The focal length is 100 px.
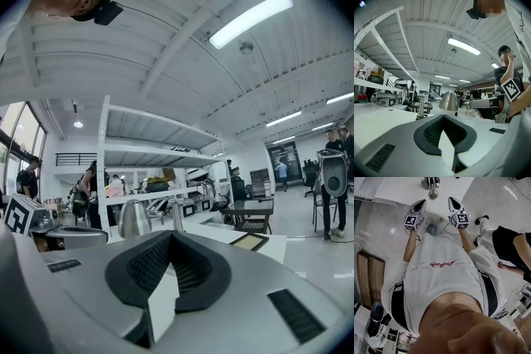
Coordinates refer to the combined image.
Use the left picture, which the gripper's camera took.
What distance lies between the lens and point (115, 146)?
0.74 m

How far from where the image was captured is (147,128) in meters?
1.22

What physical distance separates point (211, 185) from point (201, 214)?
42.4 centimetres

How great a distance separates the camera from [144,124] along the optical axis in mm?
1146

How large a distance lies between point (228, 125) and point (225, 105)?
3.618 feet

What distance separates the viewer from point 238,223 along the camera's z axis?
5.950 ft

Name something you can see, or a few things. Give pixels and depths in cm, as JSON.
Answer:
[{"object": "dark framed square", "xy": [251, 241], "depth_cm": 34.0}]

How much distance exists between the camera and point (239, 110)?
7.602 ft

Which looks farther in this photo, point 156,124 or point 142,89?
point 142,89

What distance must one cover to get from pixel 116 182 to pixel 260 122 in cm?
446.3

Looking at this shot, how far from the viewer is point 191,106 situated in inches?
85.20

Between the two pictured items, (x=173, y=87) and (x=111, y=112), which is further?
(x=173, y=87)

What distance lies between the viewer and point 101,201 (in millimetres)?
615

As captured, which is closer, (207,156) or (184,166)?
(207,156)

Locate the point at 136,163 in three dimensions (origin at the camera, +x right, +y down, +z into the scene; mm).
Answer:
(-552, -176, 1359)

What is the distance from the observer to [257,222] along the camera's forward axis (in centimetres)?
127.4

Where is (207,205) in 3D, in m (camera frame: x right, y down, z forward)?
(0.466, 0.443, 1.554)

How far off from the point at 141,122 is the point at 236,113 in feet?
9.12
